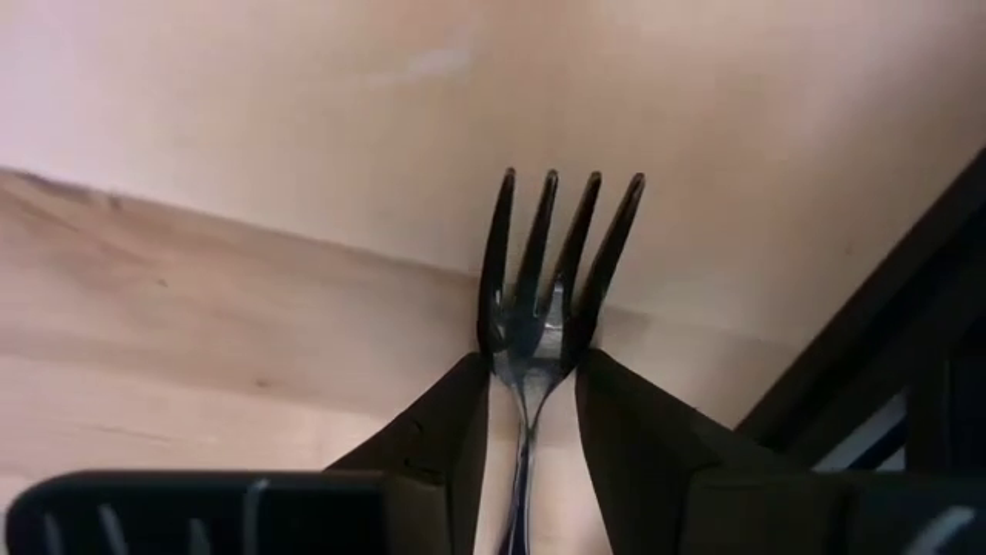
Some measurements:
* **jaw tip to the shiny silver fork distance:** 2.3 cm
